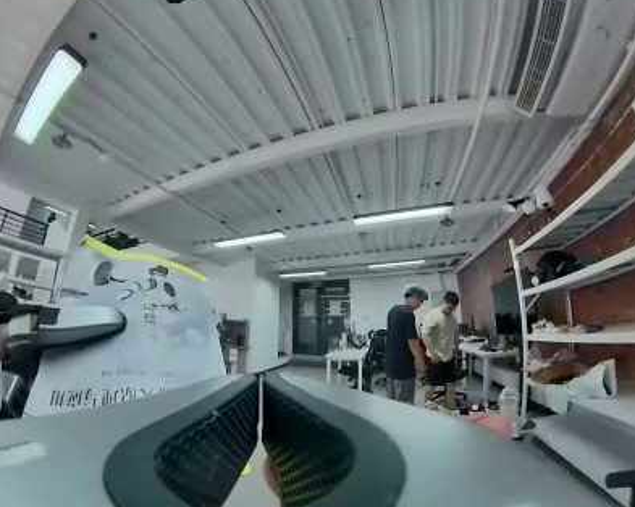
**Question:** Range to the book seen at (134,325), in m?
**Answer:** about 0.20 meters

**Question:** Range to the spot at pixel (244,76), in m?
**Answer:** about 1.51 meters

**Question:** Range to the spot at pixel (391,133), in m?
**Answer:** about 1.92 meters

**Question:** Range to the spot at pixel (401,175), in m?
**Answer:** about 2.88 meters

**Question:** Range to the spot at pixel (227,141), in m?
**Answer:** about 2.13 meters

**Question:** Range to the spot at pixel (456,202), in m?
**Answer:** about 3.56 meters

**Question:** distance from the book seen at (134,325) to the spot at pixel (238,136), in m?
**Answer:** about 2.29 meters

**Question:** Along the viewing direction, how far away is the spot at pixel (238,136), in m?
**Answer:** about 2.09 meters

